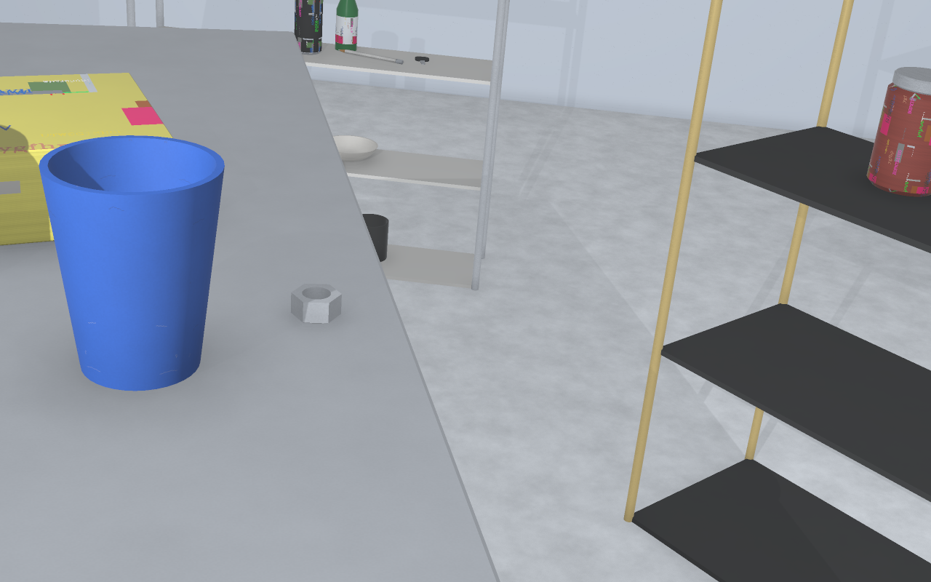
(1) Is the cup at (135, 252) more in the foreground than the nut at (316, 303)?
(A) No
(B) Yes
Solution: (B) Yes
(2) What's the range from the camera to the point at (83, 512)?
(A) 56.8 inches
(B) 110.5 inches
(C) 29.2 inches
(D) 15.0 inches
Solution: (D) 15.0 inches
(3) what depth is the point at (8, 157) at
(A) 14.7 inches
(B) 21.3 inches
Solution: (B) 21.3 inches
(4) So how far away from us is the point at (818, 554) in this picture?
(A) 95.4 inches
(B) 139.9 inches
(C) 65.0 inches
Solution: (C) 65.0 inches
